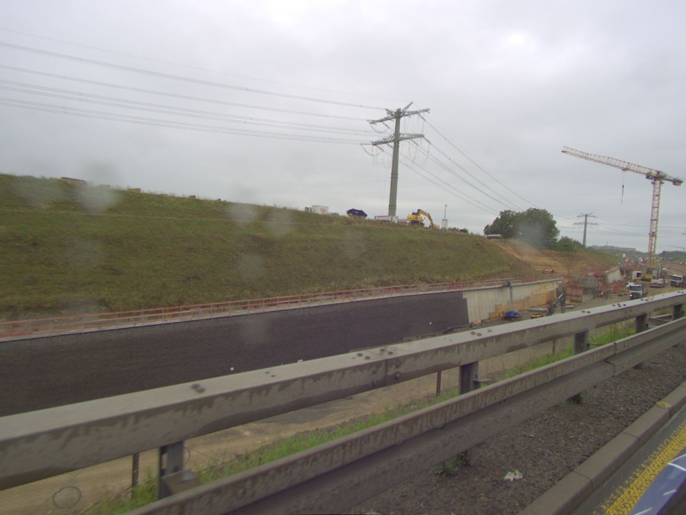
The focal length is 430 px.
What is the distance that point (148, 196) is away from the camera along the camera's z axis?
59304 mm

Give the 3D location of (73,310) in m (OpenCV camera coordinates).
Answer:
(-23.65, 4.52, 37.28)

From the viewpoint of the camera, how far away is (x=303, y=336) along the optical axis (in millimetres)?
47502

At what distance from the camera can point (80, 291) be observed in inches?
1523

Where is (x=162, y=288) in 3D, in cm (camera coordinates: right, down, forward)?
(-1833, 301, 4321)

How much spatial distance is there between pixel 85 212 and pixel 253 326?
26226 millimetres

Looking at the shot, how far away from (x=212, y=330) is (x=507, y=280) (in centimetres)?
5687

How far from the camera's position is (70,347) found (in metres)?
33.8

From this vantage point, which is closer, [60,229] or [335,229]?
[60,229]

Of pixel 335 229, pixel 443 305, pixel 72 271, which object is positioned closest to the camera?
pixel 72 271

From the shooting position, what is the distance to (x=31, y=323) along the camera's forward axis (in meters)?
35.3

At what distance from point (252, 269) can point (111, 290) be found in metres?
15.9

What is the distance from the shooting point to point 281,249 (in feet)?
189

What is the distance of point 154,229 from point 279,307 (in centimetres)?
1841

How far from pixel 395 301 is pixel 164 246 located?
2989 cm

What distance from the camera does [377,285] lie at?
60.5m

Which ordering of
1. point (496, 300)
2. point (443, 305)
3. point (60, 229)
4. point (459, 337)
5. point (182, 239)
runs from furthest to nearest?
point (496, 300) > point (443, 305) > point (459, 337) > point (182, 239) > point (60, 229)

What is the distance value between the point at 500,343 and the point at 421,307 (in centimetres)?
1169

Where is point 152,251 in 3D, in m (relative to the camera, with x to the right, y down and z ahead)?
(-21.24, -0.61, 47.33)

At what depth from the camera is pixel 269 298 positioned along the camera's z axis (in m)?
45.0

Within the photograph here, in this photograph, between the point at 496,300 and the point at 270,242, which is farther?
the point at 496,300

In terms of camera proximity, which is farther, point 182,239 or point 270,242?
point 270,242

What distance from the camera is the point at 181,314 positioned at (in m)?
39.2
